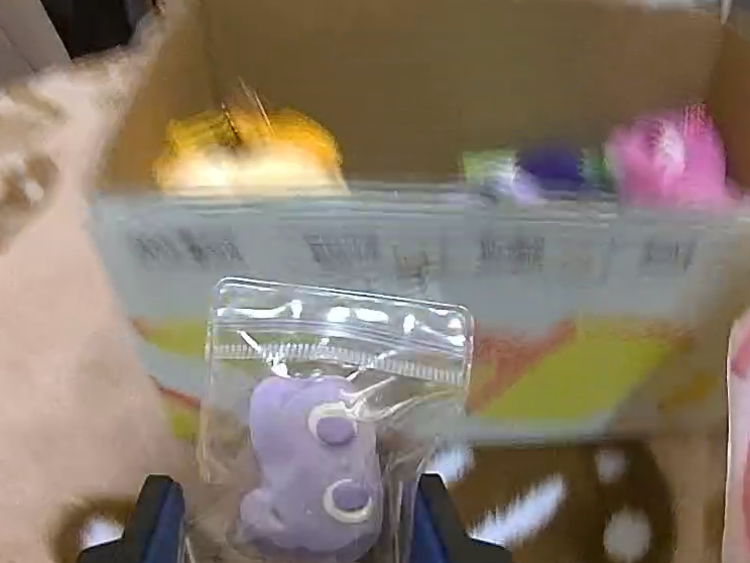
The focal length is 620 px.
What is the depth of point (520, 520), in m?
0.192
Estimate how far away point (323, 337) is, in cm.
12.9
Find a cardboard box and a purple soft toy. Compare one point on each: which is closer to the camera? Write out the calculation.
Cardboard box: pixel (602, 309), depth ≈ 14.9 cm
Purple soft toy: pixel (316, 500), depth ≈ 11.5 cm
Comparison: 11.5 < 14.9
Closer to the camera: purple soft toy
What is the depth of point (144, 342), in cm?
16.8
